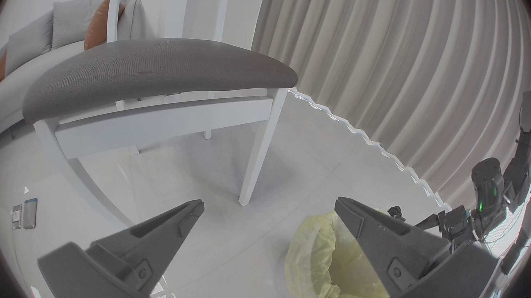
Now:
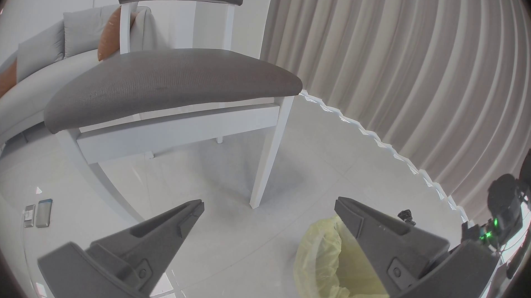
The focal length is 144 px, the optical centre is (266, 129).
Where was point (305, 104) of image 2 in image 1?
[294, 101]
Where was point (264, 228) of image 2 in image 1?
[254, 225]
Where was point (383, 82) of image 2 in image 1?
[373, 81]
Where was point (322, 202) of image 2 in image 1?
[312, 199]
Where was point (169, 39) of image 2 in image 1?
[158, 31]
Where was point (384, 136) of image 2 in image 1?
[373, 134]
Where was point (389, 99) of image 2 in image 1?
[378, 98]
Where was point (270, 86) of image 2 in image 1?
[264, 76]
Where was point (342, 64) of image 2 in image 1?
[332, 63]
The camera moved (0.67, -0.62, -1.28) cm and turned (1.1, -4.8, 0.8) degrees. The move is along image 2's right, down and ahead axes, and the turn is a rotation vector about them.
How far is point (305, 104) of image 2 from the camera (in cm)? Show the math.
In image 1: (294, 101)
Lens distortion: small
Without the rotation = (294, 101) rotated by (-1.1, 4.8, -0.8) degrees = (306, 103)
Shift in x = 306 - 305 = 1 px, too small to triangulate
Depth ≈ 136.8 cm
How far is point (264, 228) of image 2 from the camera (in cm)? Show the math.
In image 1: (254, 225)
Lens distortion: too large to triangulate
Depth ≈ 41.4 cm
